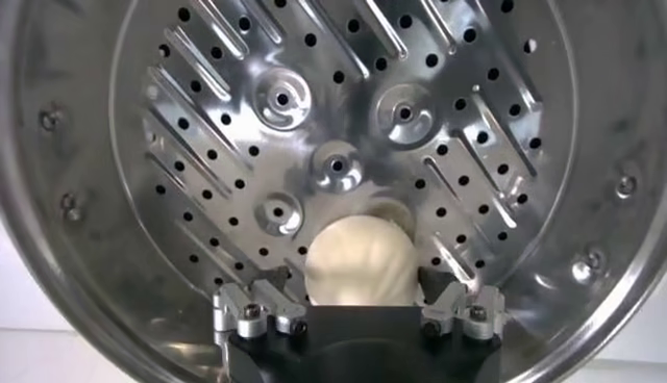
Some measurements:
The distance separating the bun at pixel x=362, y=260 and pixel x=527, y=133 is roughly 13 cm.
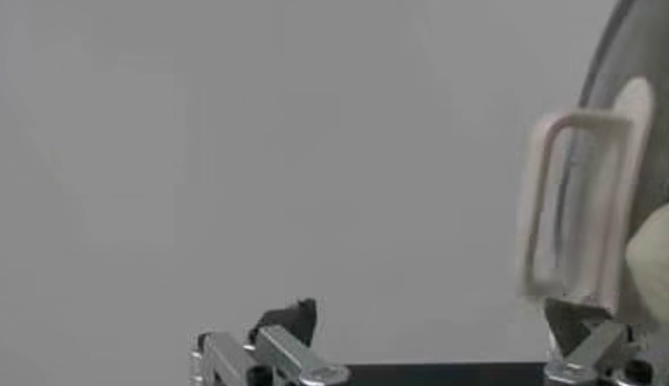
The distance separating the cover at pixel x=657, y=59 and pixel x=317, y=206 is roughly 33 cm.
